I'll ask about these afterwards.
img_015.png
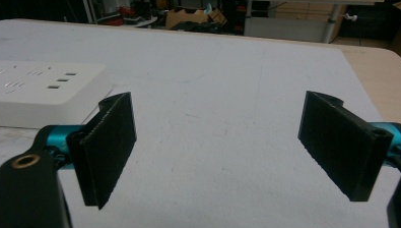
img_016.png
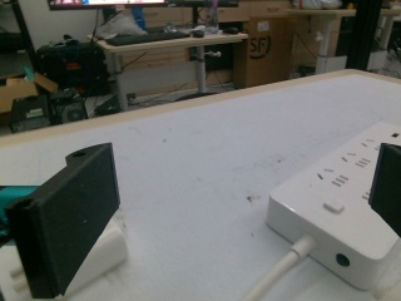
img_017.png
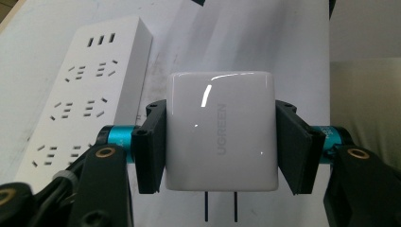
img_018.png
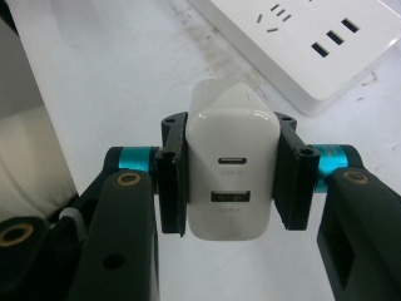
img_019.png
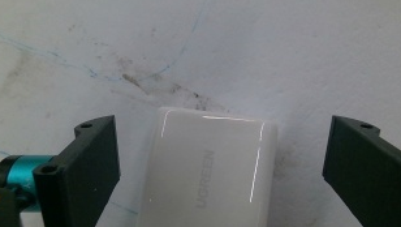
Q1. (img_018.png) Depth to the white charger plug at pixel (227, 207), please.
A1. The white charger plug at pixel (227, 207) is at a depth of 10.1 cm.

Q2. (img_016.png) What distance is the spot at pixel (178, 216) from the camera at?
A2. The spot at pixel (178, 216) has a depth from the camera of 23.7 cm.

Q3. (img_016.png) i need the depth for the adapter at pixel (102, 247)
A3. The adapter at pixel (102, 247) has a depth from the camera of 18.1 cm.

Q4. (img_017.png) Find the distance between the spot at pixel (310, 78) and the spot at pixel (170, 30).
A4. The actual distance between the spot at pixel (310, 78) and the spot at pixel (170, 30) is close to 15.9 cm.

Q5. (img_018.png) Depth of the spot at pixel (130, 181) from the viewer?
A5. The camera depth at the spot at pixel (130, 181) is 7.5 cm.

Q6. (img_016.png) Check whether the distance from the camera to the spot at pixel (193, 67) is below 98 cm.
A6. no

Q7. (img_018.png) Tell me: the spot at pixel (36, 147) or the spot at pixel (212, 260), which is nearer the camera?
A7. Between the spot at pixel (36, 147) and the spot at pixel (212, 260), the one that comes first in depth is the spot at pixel (212, 260).

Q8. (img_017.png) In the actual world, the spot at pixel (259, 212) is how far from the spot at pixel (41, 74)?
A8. The estimated distance from the spot at pixel (41, 74) to the spot at pixel (259, 212) is 31.4 cm.

